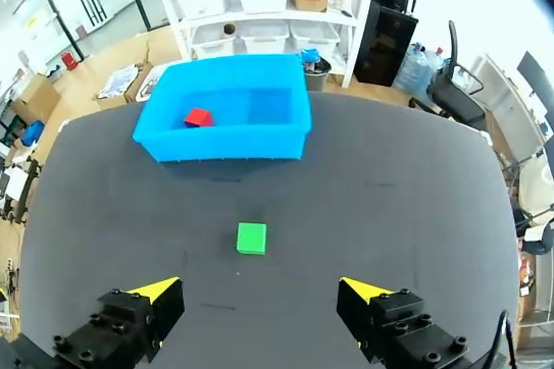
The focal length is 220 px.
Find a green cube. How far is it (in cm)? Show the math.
Location: (252, 238)
Opposite edges: (250, 254), (252, 224)
Span in the image = √((252 - 250)² + (254 - 224)²) = 30 px
Real span ≈ 3.2 cm
Distance from the camera = focal length × real span / span in the image = 220 × 3.2 / 30 = 23.5 cm
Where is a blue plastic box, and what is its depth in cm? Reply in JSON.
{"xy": [232, 145], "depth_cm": 25.7}
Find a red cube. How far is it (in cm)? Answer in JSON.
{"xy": [197, 118], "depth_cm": 27.9}
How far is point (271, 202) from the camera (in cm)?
26.7
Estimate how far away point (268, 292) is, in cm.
22.9
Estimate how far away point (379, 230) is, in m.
0.249
